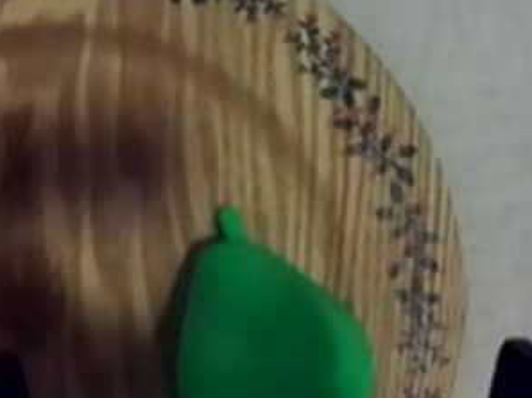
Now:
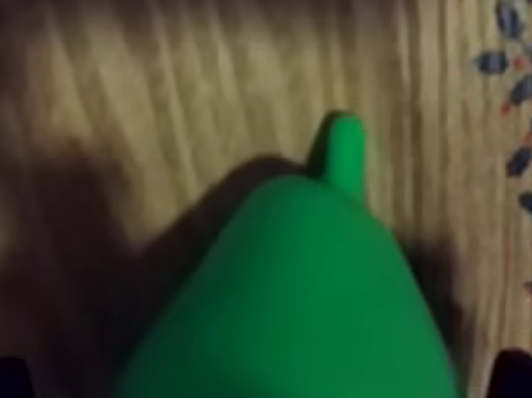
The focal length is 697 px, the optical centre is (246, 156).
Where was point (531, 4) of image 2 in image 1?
[408, 187]
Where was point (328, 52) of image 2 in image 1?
[299, 196]
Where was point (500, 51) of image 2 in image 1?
[388, 209]
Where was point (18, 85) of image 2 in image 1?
[144, 179]
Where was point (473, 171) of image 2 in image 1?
[368, 270]
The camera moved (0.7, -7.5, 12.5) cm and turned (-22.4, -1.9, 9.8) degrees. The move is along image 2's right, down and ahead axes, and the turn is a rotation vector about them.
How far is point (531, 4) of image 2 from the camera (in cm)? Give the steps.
Same point in image 1: (408, 187)
Lens distortion: too large to triangulate
Depth by eye: about 13.9 cm
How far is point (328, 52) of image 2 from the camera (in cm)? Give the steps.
Same point in image 1: (299, 196)
Lens distortion: small
With the camera's turn undone = (299, 196) rotated by (22.4, 1.9, -9.8) degrees = (308, -97)
Parallax in y = -97 - 52 = -149 px
Pixels from centre = -97 - 156 = -253 px
Depth = (focal length * move down - pixels from centre * move ahead) / parallax = (697 * (-7.5) - (-253) * 12.5) / (-149) = (-5227.5 - (-3162.5)) / (-149) = -2065 / (-149) = 13.9 cm
